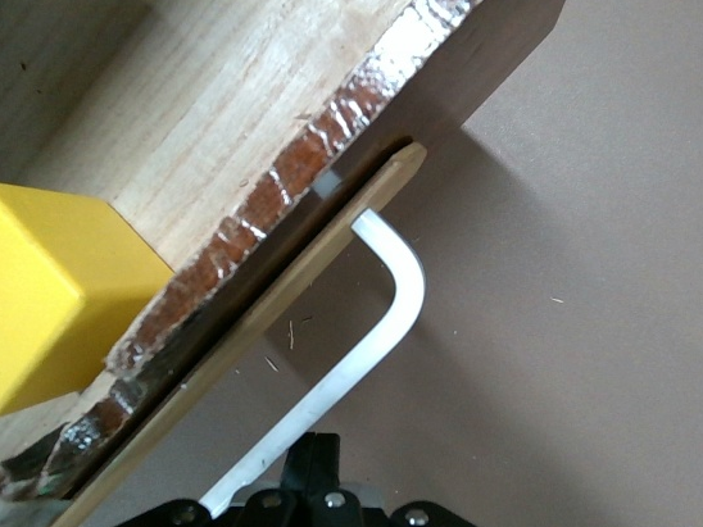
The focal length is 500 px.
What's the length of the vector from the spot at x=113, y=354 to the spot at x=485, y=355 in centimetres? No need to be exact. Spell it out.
twenty-one centimetres

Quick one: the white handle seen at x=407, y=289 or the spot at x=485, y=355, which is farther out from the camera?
the spot at x=485, y=355

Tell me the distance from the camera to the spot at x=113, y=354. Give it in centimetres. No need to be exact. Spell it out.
eleven centimetres

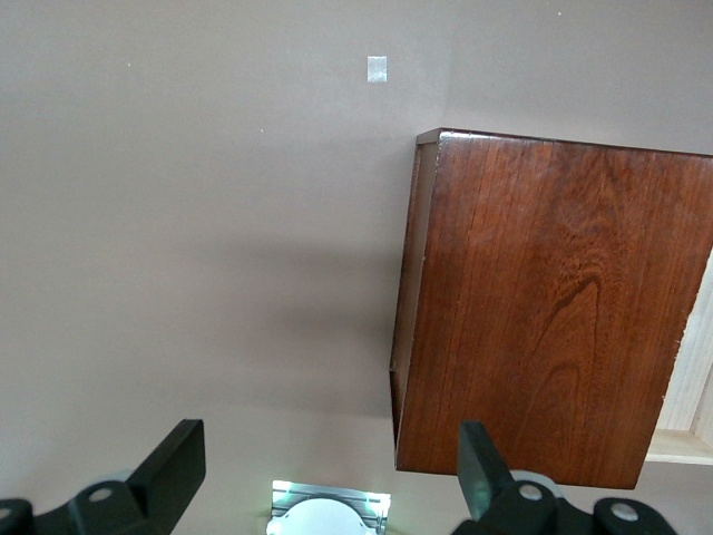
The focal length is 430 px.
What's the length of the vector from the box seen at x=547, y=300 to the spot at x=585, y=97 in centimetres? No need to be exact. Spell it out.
thirty-one centimetres

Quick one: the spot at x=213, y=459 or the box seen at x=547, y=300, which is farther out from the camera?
the spot at x=213, y=459

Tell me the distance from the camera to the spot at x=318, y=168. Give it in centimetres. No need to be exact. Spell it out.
fifty-seven centimetres

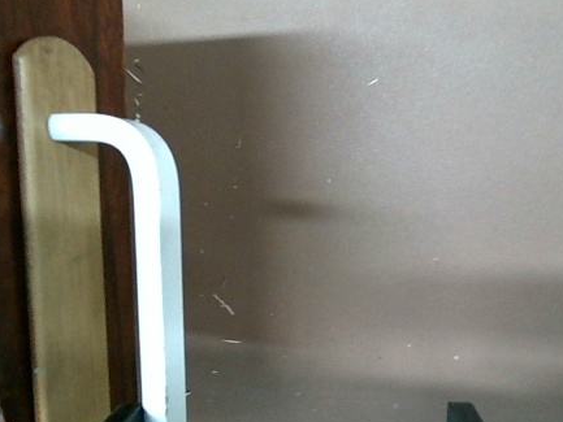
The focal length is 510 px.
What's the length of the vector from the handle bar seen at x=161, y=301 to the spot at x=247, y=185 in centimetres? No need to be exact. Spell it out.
sixteen centimetres

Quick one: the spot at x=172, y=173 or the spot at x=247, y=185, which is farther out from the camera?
the spot at x=247, y=185

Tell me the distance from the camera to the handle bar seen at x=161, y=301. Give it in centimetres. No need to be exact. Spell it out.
thirteen centimetres

